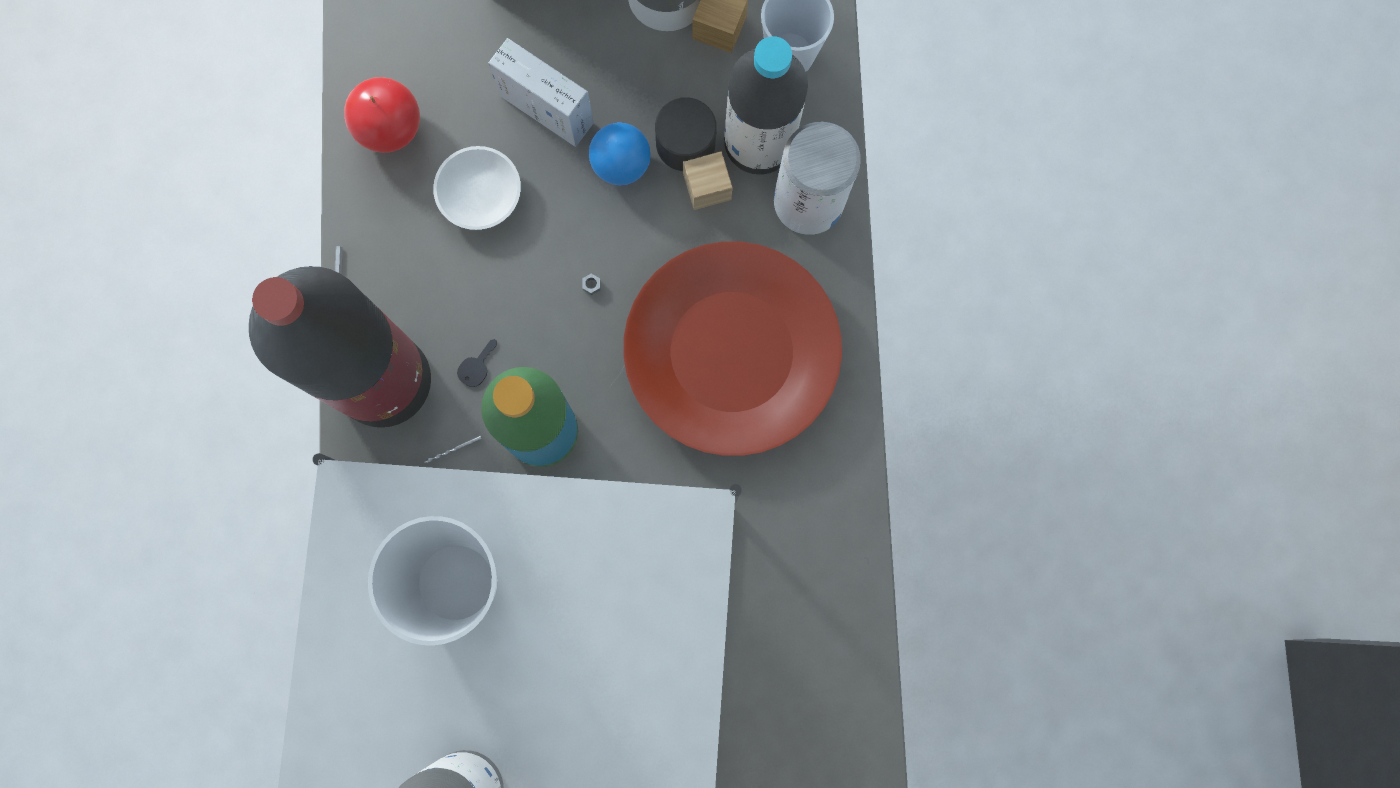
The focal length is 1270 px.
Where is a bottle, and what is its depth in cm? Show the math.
Pixel: (530, 416)
Edge pixels: (502, 445), (559, 389)
Apparent size = sqrt((559 - 502)^2 + (445 - 389)^2) = 80 px
Actual size ≈ 6.3 cm
Depth = focal length * actual size / apparent size = 1270 * 6.3 / 80 = 100.0 cm
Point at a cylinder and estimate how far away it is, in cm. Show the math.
Pixel: (684, 131)
Edge pixels: (686, 97), (686, 160)
Apparent size = 160 - 97 = 63 px
Actual size ≈ 5.9 cm
Depth = focal length * actual size / apparent size = 1270 * 5.9 / 63 = 118.9 cm
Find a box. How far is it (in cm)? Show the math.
Pixel: (541, 92)
Edge pixels: (492, 58), (591, 125)
Apparent size = sqrt((591 - 492)^2 + (125 - 58)^2) = 120 px
Actual size ≈ 10.8 cm
Depth = focal length * actual size / apparent size = 1270 * 10.8 / 120 = 114.3 cm
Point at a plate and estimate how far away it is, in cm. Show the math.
Pixel: (732, 348)
Edge pixels: (623, 348), (841, 348)
Apparent size = 841 - 623 = 218 px
Actual size ≈ 19.7 cm
Depth = focal length * actual size / apparent size = 1270 * 19.7 / 218 = 114.8 cm
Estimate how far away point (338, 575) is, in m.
0.952
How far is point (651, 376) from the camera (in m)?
1.148
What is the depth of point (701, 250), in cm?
115.8
